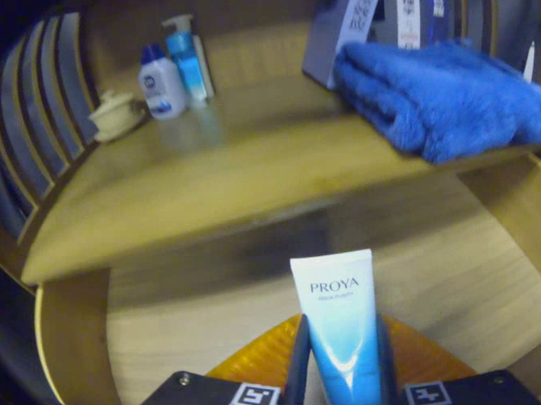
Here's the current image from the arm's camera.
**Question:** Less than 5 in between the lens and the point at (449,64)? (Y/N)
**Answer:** N

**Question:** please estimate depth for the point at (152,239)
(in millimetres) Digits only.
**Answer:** 156

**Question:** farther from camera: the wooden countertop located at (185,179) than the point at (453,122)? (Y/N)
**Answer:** Y

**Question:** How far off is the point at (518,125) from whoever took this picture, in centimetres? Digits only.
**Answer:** 10.9

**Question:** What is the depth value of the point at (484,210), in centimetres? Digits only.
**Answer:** 22.8

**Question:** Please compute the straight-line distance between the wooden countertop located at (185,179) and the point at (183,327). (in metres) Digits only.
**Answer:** 0.161

